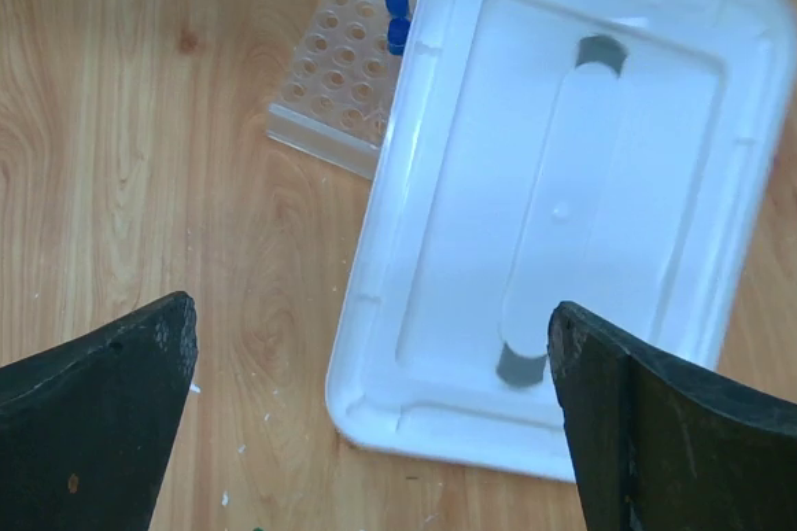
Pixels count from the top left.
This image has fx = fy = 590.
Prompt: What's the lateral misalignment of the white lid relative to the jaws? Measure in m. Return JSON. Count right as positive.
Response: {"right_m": 0.101}

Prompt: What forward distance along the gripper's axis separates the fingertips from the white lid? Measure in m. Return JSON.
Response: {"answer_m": 0.146}

